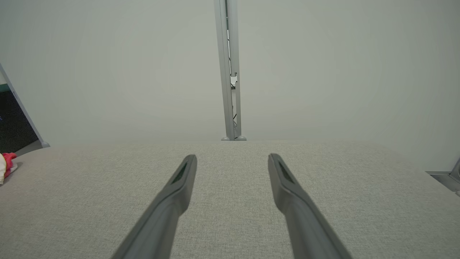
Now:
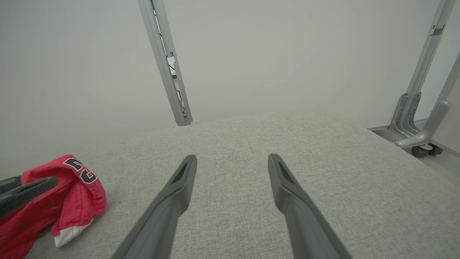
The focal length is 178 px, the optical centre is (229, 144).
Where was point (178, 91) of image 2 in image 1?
[233, 106]
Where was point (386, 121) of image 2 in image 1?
[447, 167]
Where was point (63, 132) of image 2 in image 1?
[131, 128]
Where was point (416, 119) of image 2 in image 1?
out of view
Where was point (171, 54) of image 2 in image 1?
[235, 74]
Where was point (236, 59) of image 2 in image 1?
[294, 85]
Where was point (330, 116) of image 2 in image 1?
[391, 157]
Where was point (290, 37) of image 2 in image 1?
[352, 70]
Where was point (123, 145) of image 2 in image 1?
[190, 151]
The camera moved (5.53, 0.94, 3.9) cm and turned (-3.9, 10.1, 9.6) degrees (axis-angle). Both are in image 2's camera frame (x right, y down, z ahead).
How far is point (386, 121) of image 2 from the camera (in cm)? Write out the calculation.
Same point in image 1: (447, 167)
Lens distortion: too large to triangulate
Depth by eye ≈ 84.2 cm
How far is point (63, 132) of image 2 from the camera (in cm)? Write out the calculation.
Same point in image 1: (131, 128)
Lens distortion: too large to triangulate
Depth by eye ≈ 67.0 cm
